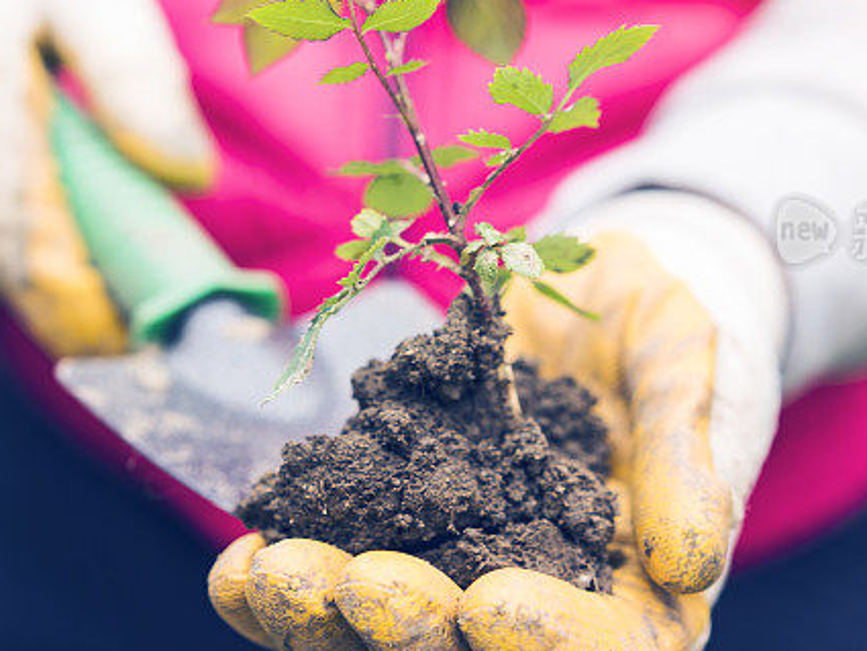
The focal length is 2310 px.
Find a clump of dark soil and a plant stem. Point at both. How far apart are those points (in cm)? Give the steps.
Clump of dark soil: pixel (453, 466), depth ≈ 49.1 cm
Plant stem: pixel (443, 196), depth ≈ 48.1 cm
Offset across the image ≈ 5.7 cm
Depth offset = 49.1 − 48.1 = 1.0 cm
Distance = √(offset across the image² + depth offset²) = √(5.7² + 1.0²) = 5.8 cm
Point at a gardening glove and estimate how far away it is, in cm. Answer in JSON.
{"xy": [657, 484], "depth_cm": 49.7}
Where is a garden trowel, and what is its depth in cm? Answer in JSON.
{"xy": [205, 329], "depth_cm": 58.0}
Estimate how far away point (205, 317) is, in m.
0.583
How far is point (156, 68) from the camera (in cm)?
61.1
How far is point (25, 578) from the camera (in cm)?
66.4
